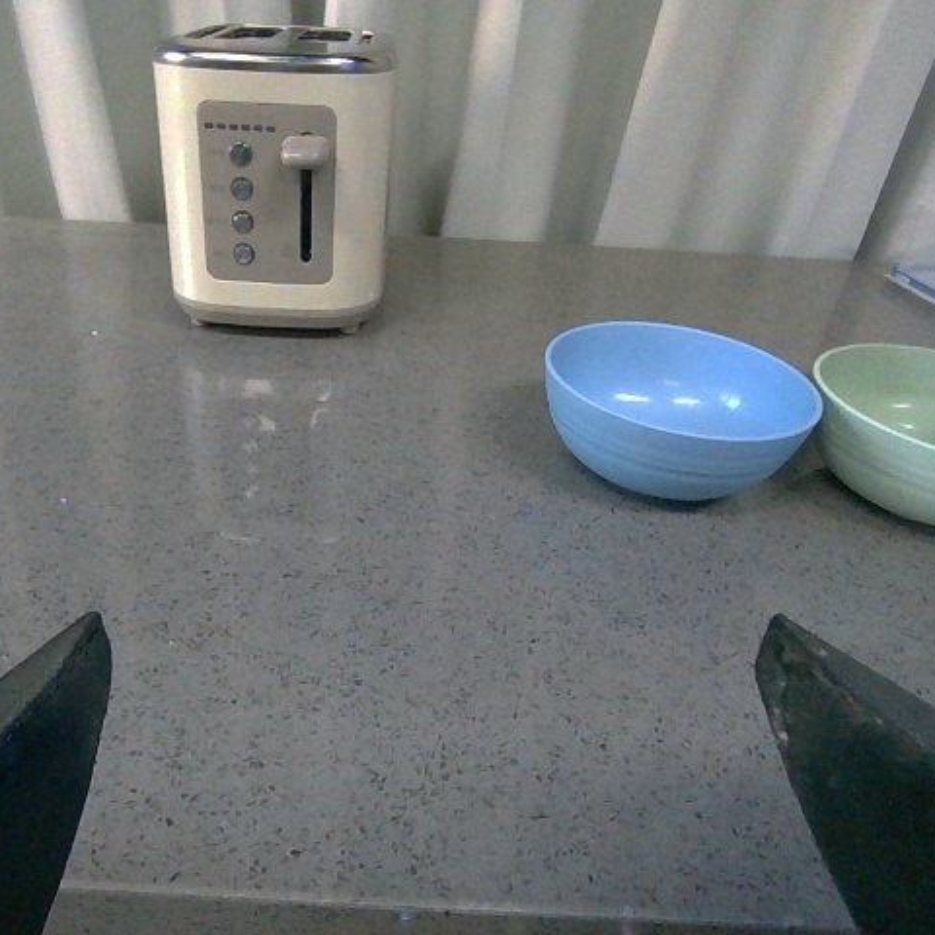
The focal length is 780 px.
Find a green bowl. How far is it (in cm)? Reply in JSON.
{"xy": [897, 398], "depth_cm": 44.1}
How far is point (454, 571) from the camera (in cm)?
34.4
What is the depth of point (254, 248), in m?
0.510
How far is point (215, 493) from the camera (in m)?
0.390
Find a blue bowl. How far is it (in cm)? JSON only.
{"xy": [680, 413], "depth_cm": 44.4}
